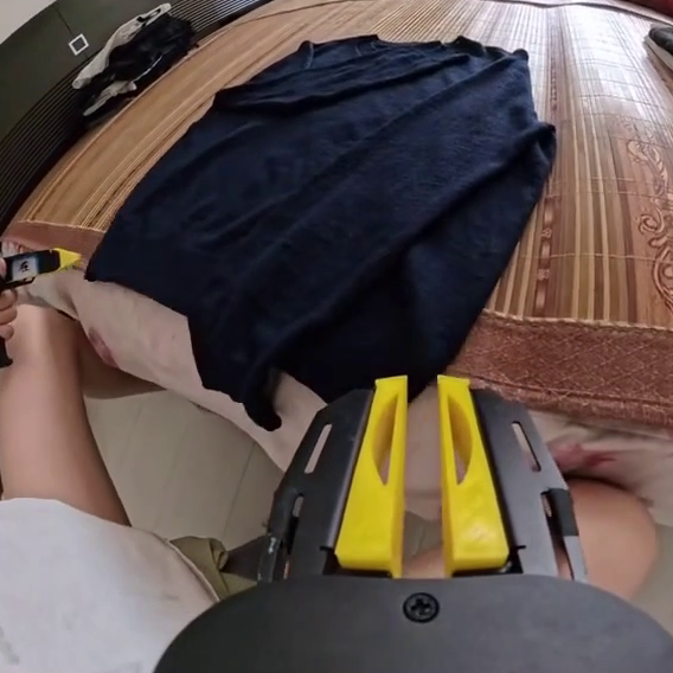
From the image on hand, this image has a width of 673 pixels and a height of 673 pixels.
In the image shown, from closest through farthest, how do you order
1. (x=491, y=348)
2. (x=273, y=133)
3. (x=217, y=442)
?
(x=491, y=348), (x=273, y=133), (x=217, y=442)

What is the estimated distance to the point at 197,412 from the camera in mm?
1146

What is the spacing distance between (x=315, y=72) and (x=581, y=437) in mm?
737

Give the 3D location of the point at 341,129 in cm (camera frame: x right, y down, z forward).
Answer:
(-0.7, -29.2, 43.4)

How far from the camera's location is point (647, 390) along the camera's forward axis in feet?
0.540

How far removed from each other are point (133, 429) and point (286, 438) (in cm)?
120.1

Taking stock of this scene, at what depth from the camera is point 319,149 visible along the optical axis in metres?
0.422

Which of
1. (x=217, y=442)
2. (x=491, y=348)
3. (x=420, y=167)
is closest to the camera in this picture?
(x=491, y=348)

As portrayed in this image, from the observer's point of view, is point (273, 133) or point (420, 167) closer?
point (420, 167)

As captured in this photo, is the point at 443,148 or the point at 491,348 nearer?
the point at 491,348

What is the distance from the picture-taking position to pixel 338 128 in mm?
439

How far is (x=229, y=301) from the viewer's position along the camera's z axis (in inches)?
13.14

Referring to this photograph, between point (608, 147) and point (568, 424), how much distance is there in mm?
355

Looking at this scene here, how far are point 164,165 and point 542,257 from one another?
1.977 ft

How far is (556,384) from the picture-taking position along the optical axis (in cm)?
20.7

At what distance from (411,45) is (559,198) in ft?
1.785

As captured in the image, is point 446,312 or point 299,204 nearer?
point 446,312

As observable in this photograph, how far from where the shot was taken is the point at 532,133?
0.319 m

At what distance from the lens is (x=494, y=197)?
0.303 metres

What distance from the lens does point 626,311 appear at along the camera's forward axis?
19.9 cm

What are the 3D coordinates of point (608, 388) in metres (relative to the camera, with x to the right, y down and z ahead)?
(0.189, 0.037, 0.182)

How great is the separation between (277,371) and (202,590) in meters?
0.344

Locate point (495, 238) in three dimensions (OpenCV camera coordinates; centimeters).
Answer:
(14.4, -9.3, 28.0)
